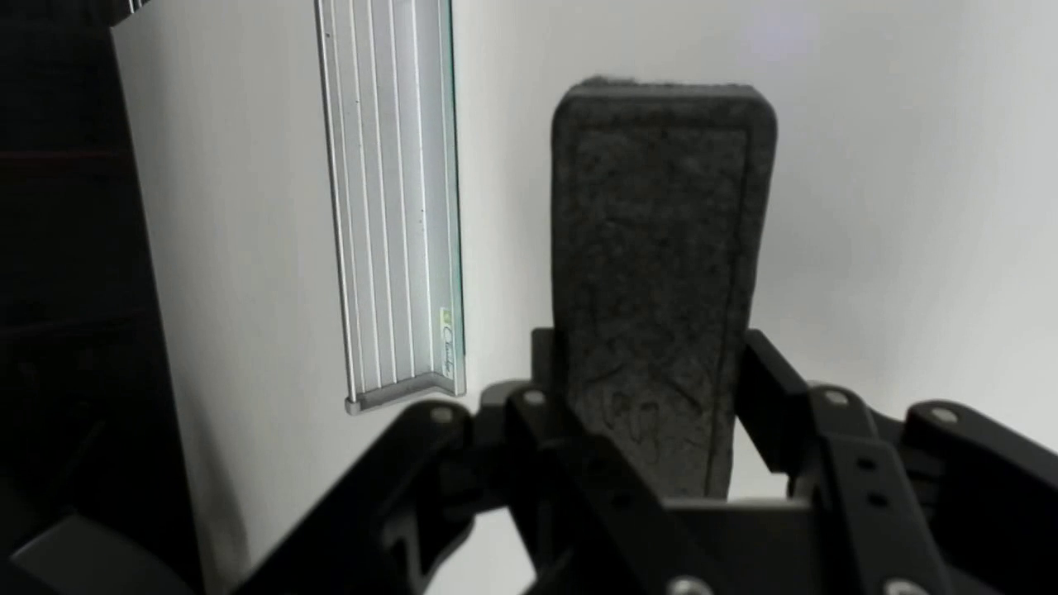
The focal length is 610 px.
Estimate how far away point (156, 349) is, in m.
1.206
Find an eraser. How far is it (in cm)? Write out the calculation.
Location: (661, 231)
Edge pixels: (552, 285), (751, 294)
Span in the image = √((751 − 552)² + (294 − 285)²) = 199 px
Physical span ≈ 4.7 cm
Distance = focal length × physical span / span in the image = 610 × 4.7 / 199 = 14.4 cm
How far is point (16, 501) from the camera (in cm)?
71.2
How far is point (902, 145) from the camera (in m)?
0.211
